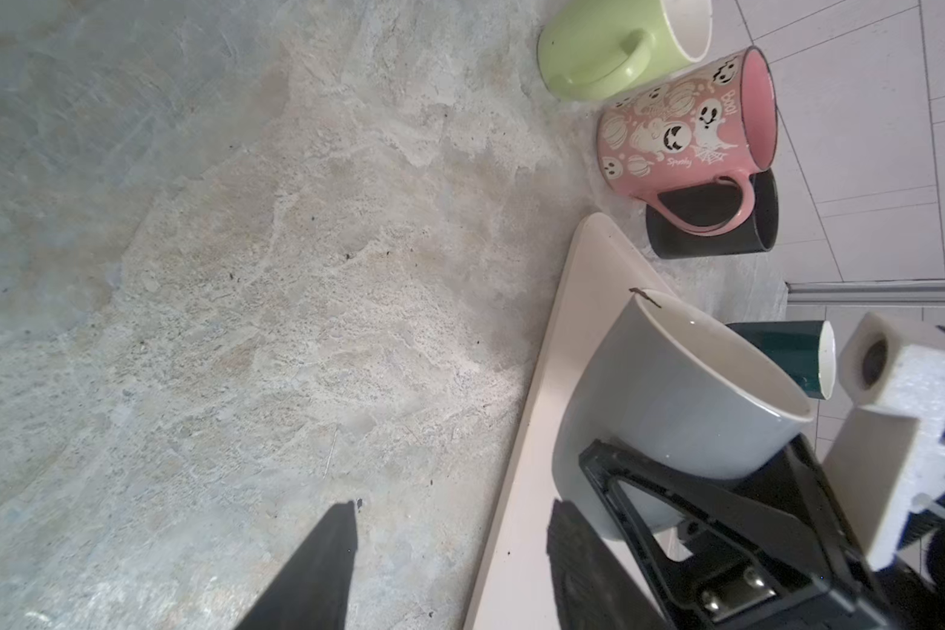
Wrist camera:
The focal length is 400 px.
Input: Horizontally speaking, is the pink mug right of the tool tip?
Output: Yes
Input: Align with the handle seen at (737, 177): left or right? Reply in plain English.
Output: Right, that's it.
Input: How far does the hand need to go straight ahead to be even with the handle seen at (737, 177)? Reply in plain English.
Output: Approx. 25.4 centimetres.
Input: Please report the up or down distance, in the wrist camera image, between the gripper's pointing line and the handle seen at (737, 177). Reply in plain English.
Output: Estimate: 2.0 centimetres up.
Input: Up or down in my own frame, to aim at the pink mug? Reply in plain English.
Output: Move up in the image.
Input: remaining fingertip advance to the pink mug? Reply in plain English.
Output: 27.4 centimetres.
